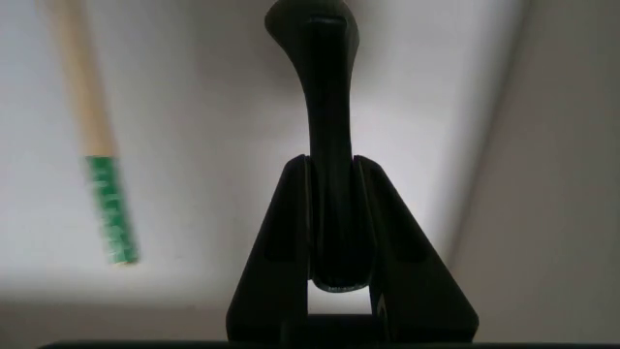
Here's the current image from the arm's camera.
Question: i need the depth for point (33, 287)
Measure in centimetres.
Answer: about 23.9 cm

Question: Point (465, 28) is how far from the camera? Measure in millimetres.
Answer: about 185 mm

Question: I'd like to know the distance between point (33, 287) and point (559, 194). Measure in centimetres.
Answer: about 35.5 cm

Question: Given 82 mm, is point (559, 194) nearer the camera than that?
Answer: nope

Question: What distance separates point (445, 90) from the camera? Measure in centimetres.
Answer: about 20.2 cm

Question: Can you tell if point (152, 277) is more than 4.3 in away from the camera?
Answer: yep

